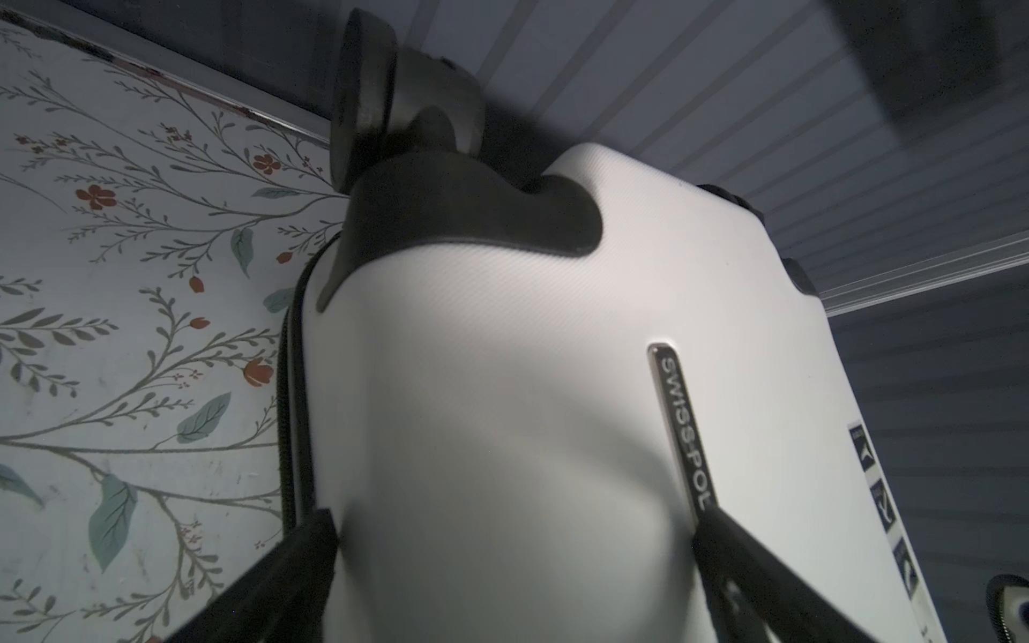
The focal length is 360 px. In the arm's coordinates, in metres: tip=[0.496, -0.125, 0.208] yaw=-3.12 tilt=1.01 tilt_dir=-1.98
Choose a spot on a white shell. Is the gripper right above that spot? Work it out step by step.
White shell: at (501, 390)
Spot straight below the gripper: (349, 509)
Gap right in the picture ≈ -0.014 m (as if seen from straight overhead; perspective puts the point's pixel right of the landing spot)
Gap up in the picture ≈ 0.029 m
Picture right, in the arm's axes = (cos(yaw), sin(yaw)) = (cos(-3.12), sin(-3.12)) = (-1.000, -0.022)
Picture up, in the arm's axes = (-sin(yaw), cos(yaw)) = (0.022, -1.000)
Move = gap right × picture right + gap up × picture up = -0.014 × (-1.000, -0.022) + 0.029 × (0.022, -1.000) = (0.015, -0.029) m
New position = tip + move = (0.496, -0.125) + (0.015, -0.029) = (0.511, -0.154) m
Length of the move = √(0.015² + (-0.029)²) = 0.033 m
Lined up (within 0.02 m)? 0.033 ≥ 0.02, so no
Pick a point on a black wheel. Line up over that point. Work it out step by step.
Black wheel: at (362, 101)
Spot straight below the gripper: (349, 509)
Gap right in the picture ≈ -0.056 m (as if seen from straight overhead; perspective puts the point's pixel right of the landing spot)
Gap up in the picture ≈ 0.104 m
Picture right, in the arm's axes = (cos(yaw), sin(yaw)) = (cos(-3.12), sin(-3.12)) = (-1.000, -0.022)
Picture up, in the arm's axes = (-sin(yaw), cos(yaw)) = (0.022, -1.000)
Move = gap right × picture right + gap up × picture up = -0.056 × (-1.000, -0.022) + 0.104 × (0.022, -1.000) = (0.058, -0.103) m
New position = tip + move = (0.496, -0.125) + (0.058, -0.103) = (0.554, -0.228) m
Length of the move = √(0.058² + (-0.103)²) = 0.118 m
Lined up before moving (within 0.02 m)? 0.118 ≥ 0.02, so no
